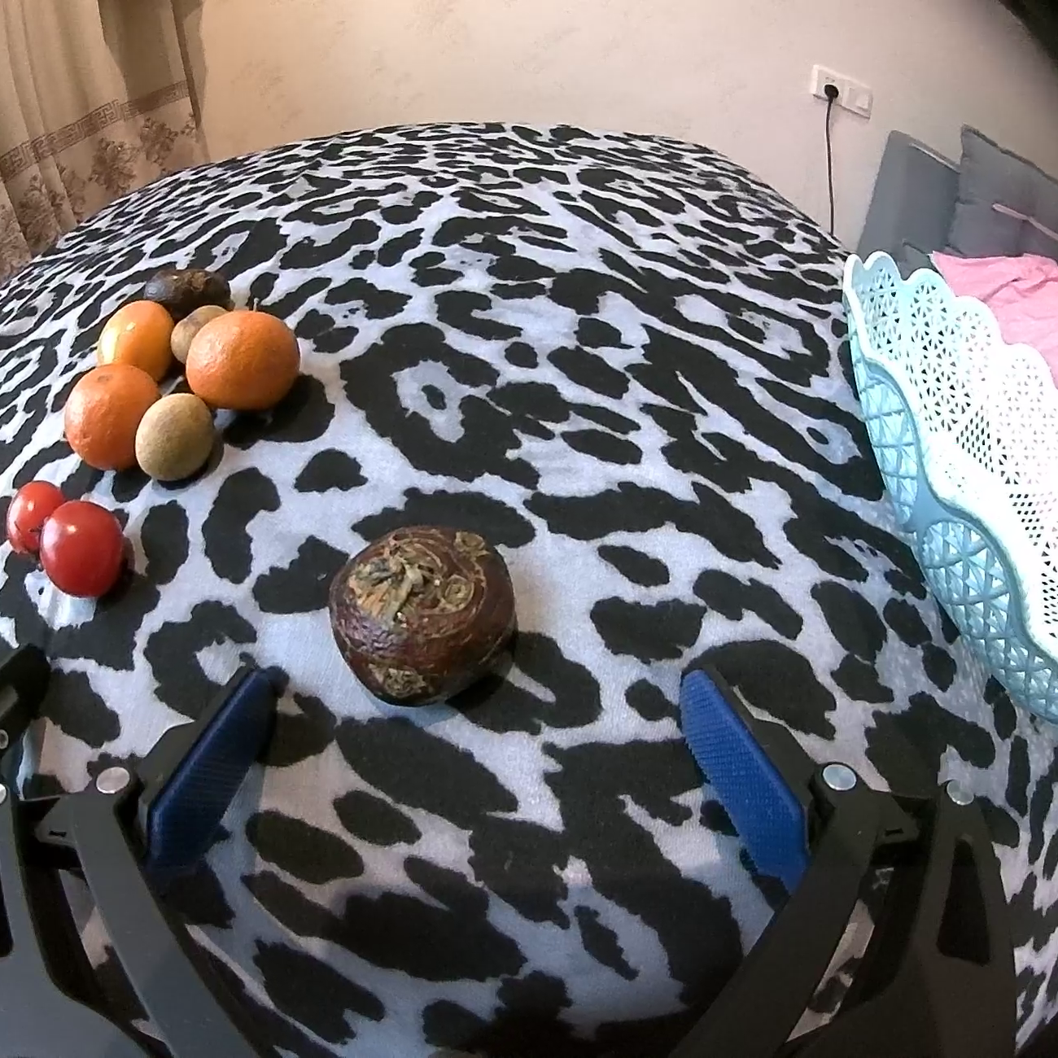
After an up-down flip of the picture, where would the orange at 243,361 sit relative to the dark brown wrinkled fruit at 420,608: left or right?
left

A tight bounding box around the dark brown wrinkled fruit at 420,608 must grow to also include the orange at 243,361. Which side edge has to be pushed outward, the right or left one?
left

